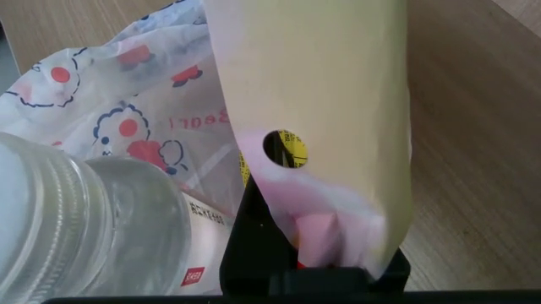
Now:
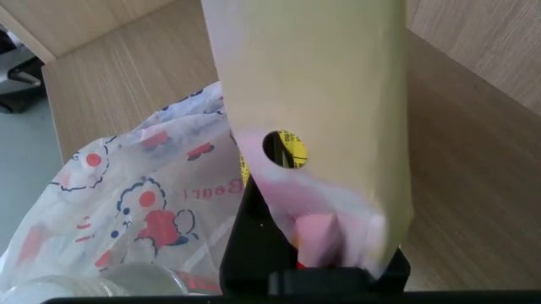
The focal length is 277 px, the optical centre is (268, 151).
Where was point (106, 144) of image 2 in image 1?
[74, 57]
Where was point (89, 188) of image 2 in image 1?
[57, 107]
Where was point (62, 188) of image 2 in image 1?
[23, 102]
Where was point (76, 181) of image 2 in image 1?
[40, 96]
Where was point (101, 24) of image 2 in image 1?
out of view
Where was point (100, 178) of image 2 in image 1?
[70, 98]
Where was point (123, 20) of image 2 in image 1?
out of view
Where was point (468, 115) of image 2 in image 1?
[479, 45]
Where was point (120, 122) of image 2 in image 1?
[91, 44]
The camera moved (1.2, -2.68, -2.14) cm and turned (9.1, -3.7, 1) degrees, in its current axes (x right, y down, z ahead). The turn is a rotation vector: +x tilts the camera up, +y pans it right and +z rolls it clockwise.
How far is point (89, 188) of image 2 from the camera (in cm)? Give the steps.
Same point in image 1: (57, 107)
Lens distortion: small
Corrected for the turn = (57, 107) rotated by (-9.1, 3.7, -1) degrees = (86, 156)
Disparity in y = 156 - 188 = -32 px
Pixels from centre = 156 - 151 = 5 px
Depth = (focal length · move down - pixels from centre · move ahead) / disparity = (277 · (-2.68) - 5 · (-2.14)) / (-32) = (-742.36 - (-10.7)) / (-32) = -731.66 / (-32) = 22.9 cm
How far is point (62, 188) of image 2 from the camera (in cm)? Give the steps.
Same point in image 1: (23, 102)
Lens distortion: small
Corrected for the turn = (23, 102) rotated by (-9.1, 3.7, -1) degrees = (56, 152)
Disparity in y = 152 - 188 = -36 px
Pixels from centre = 152 - 151 = 1 px
Depth = (focal length · move down - pixels from centre · move ahead) / disparity = (277 · (-2.68) - 1 · (-2.14)) / (-36) = (-742.36 - (-2.14)) / (-36) = -740.22 / (-36) = 20.6 cm
